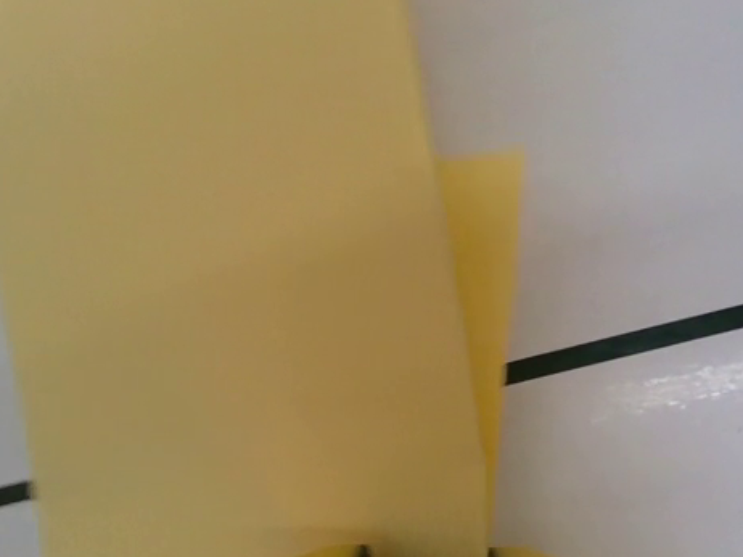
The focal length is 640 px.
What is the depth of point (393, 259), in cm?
11.7
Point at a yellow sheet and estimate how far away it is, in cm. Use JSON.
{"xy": [198, 152], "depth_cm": 12.3}
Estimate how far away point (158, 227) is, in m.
0.123
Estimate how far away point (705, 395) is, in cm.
10.9
